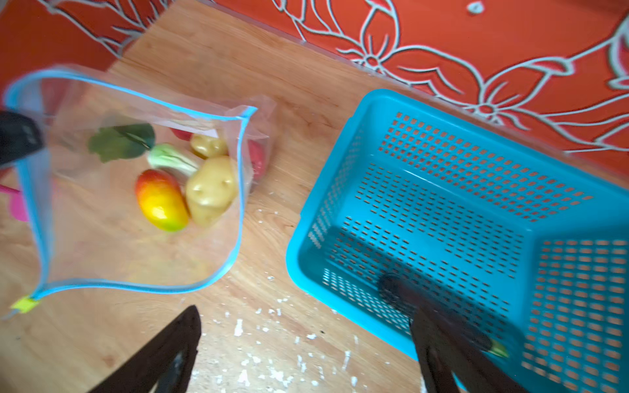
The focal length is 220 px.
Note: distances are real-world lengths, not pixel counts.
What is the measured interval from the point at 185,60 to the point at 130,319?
450 mm

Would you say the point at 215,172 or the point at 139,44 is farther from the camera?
the point at 139,44

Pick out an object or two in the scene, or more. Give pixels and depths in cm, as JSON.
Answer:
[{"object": "teal basket", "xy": [442, 119], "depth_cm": 29.0}, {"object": "bench", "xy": [272, 340], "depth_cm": 30.6}, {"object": "food", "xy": [210, 190], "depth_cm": 27.2}]

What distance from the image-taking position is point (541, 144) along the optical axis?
16.10 inches

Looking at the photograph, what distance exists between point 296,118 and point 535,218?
0.407 metres

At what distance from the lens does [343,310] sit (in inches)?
8.66

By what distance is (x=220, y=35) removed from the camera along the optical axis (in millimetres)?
480

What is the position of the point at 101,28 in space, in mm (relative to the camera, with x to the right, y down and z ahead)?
(-433, -317, 463)

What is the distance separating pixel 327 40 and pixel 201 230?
432mm

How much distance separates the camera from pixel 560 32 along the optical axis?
0.953 feet

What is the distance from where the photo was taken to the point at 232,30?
48.4 centimetres

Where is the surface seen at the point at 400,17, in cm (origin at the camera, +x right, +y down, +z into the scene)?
(15.7, -26.9, 36.9)

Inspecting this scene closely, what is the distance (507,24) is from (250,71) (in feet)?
1.380

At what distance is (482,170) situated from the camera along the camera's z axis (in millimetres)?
316

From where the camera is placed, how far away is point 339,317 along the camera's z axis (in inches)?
12.32

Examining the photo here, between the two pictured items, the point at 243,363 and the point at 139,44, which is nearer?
the point at 243,363

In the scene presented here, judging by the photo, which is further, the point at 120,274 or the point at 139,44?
the point at 139,44

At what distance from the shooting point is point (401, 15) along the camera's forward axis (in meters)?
0.365
